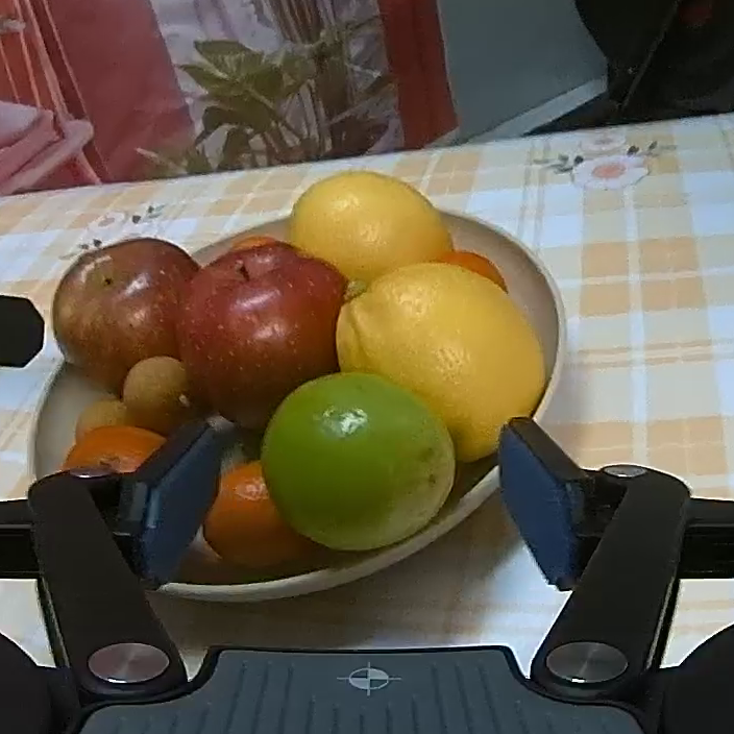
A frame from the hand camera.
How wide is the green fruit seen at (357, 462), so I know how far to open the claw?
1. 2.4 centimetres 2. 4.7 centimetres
2. 4.7 centimetres

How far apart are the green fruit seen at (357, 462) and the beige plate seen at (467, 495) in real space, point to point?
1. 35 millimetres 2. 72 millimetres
1. 35 millimetres

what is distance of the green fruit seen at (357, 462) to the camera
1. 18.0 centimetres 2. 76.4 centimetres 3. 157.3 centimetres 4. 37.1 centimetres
1. 18.0 centimetres

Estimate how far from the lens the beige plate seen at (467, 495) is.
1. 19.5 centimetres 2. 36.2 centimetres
1. 19.5 centimetres

